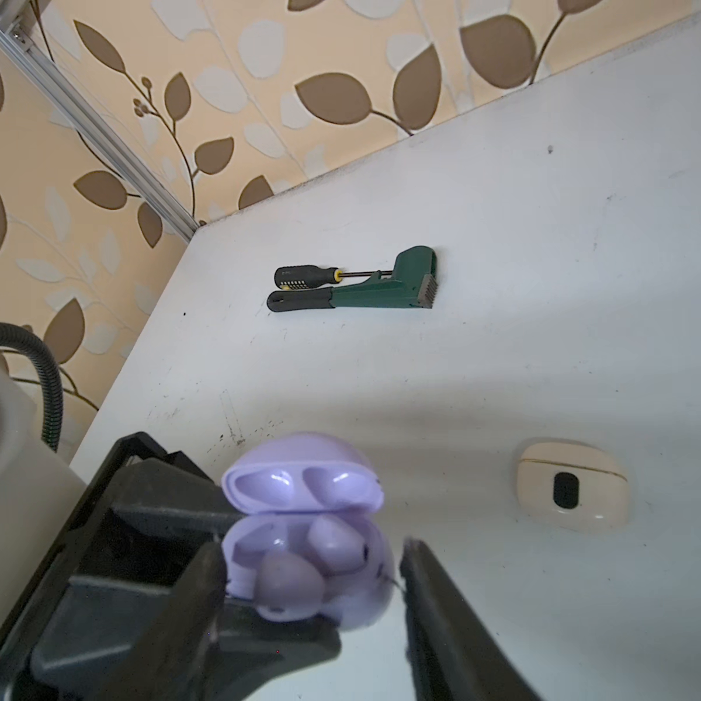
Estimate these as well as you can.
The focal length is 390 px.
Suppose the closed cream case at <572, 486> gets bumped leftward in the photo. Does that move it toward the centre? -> yes
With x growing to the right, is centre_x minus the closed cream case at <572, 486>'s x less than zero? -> yes
